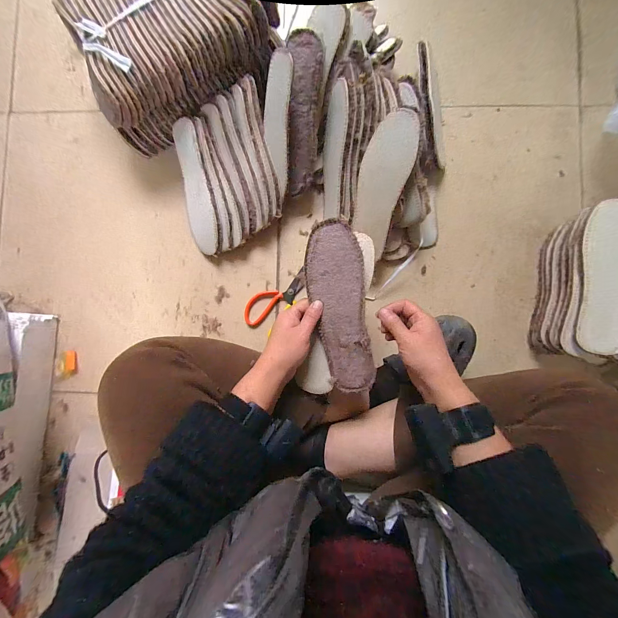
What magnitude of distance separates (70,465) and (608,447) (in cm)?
88.2

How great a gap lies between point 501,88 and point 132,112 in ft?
2.338

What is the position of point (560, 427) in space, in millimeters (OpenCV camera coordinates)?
(289, 136, 329)

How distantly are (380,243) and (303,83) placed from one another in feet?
0.937

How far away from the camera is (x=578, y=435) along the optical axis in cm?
32.3

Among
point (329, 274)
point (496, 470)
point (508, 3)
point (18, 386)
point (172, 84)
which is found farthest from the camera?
point (508, 3)

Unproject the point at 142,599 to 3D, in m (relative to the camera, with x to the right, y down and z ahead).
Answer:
(-0.096, 0.167, 0.164)

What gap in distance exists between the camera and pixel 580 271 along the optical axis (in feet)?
1.533

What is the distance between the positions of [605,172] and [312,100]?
0.573m

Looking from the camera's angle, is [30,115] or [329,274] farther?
[30,115]

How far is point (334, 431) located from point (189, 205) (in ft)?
1.684

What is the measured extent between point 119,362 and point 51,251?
0.445 metres

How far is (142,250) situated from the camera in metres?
0.615

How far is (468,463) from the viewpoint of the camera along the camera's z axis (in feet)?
0.988

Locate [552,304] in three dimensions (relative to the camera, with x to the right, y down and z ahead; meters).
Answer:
(0.440, -0.009, 0.515)

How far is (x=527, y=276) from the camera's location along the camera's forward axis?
56.5cm

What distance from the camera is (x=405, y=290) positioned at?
57.4 cm

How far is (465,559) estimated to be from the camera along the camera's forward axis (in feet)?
0.520

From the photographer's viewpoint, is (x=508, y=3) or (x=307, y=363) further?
(x=508, y=3)

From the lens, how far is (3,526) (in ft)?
1.397

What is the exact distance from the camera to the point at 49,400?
596 mm

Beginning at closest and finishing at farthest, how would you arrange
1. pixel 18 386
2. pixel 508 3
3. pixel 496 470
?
pixel 496 470 < pixel 18 386 < pixel 508 3

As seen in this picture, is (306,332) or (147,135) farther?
(147,135)
